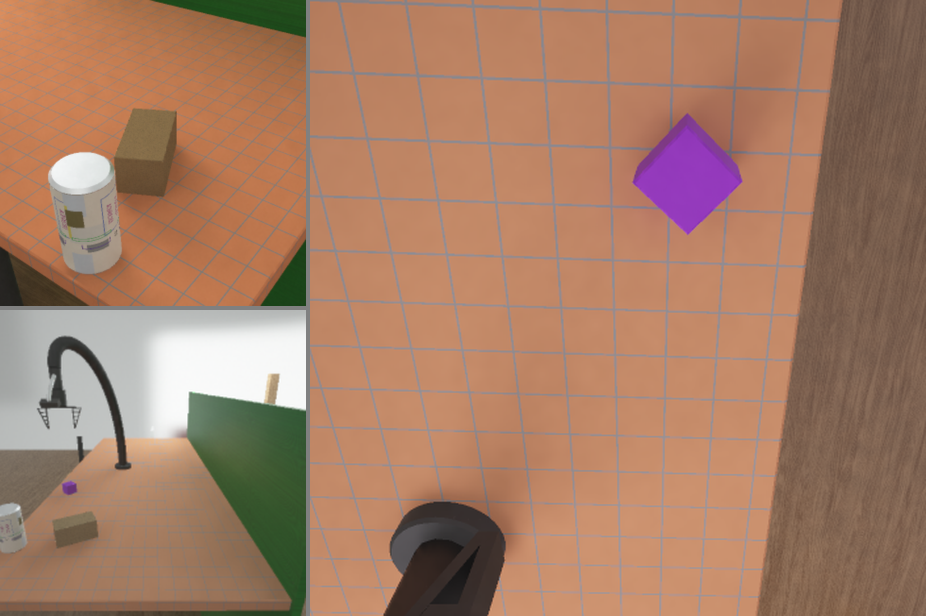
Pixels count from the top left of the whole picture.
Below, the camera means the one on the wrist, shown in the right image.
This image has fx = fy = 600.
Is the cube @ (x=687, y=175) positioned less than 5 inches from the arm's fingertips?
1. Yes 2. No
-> 2.
